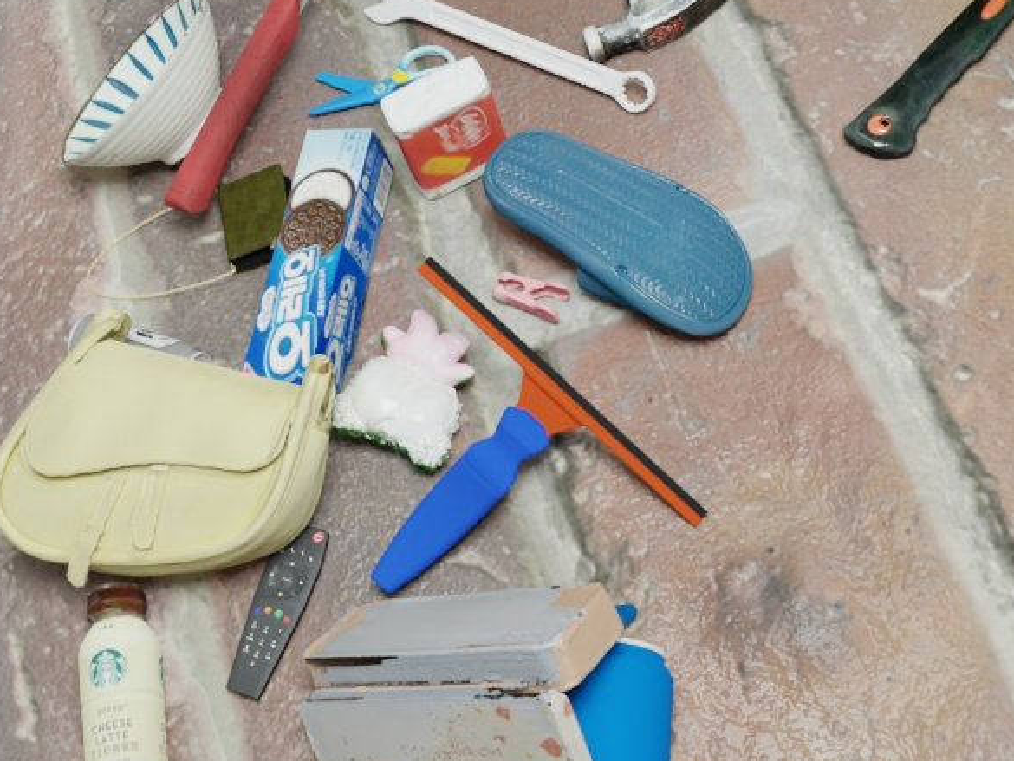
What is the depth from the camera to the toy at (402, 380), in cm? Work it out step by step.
Opposite edges: (425, 310), (368, 440)
Real span across the line of sight ≈ 10.0 cm
Span in pixels = √((425 − 368)² + (440 − 310)²) = 142 px
Focal length ≈ 1590 px
Distance from the camera = focal length × real span ÷ span in pixels = 1590 × 10.0 ÷ 142 = 112.0 cm
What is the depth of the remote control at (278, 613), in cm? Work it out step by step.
Opposite edges: (313, 527), (242, 697)
Real span across the line of sight ≈ 12.7 cm
Span in pixels = √((313 − 242)² + (697 − 527)²) = 184 px
Distance from the camera = focal length × real span ÷ span in pixels = 1590 × 12.7 ÷ 184 = 109.7 cm
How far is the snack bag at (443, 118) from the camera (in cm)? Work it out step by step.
Opposite edges: (421, 72), (473, 181)
Real span across the line of sight ≈ 8.9 cm
Span in pixels = √((473 − 421)² + (181 − 72)²) = 121 px
Distance from the camera = focal length × real span ÷ span in pixels = 1590 × 8.9 ÷ 121 = 117.0 cm
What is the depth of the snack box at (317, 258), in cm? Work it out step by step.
Opposite edges: (360, 127), (293, 384)
Real span across the line of sight ≈ 19.6 cm
Span in pixels = √((360 − 293)² + (384 − 127)²) = 266 px
Distance from the camera = focal length × real span ÷ span in pixels = 1590 × 19.6 ÷ 266 = 117.2 cm
